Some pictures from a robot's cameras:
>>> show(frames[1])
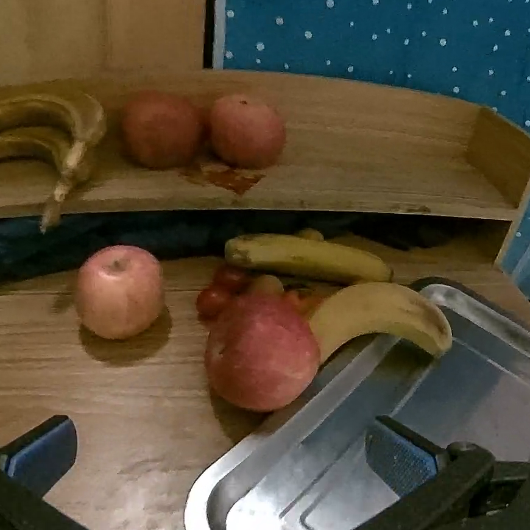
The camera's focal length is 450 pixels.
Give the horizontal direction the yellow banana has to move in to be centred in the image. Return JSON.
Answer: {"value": "right"}
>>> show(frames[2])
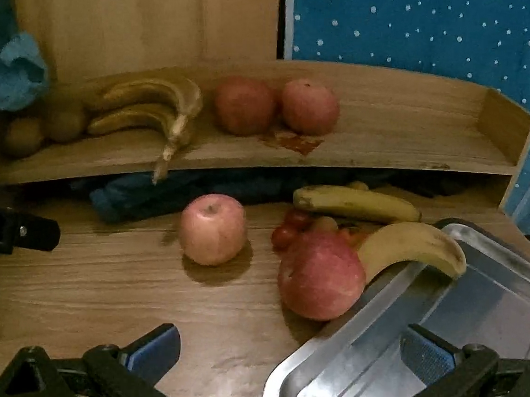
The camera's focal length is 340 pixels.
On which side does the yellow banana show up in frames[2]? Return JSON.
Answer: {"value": "left"}
